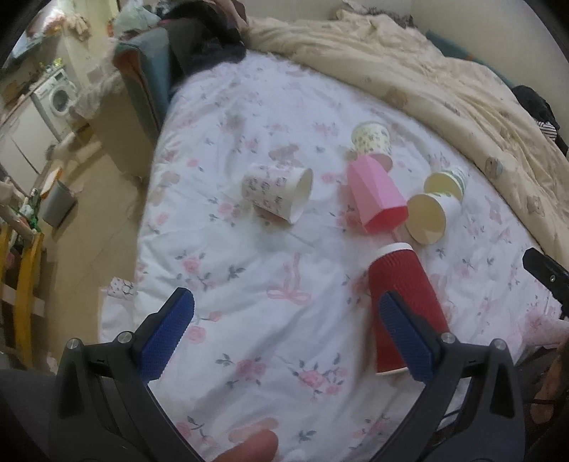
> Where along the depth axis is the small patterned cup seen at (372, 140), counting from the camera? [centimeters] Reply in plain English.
Looking through the camera, the small patterned cup seen at (372, 140) is about 30.0 cm away.
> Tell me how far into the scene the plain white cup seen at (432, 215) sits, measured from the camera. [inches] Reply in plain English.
In camera coordinates, the plain white cup seen at (432, 215) has a depth of 9.4 in.
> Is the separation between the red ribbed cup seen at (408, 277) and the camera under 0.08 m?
no
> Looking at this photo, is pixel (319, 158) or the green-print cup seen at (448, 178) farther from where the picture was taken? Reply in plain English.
Between pixel (319, 158) and the green-print cup seen at (448, 178), the one lying at greater depth is pixel (319, 158).
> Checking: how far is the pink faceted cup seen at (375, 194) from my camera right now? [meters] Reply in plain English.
In this image, the depth of the pink faceted cup seen at (375, 194) is roughly 0.247 m.
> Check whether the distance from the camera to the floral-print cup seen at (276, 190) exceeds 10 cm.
yes
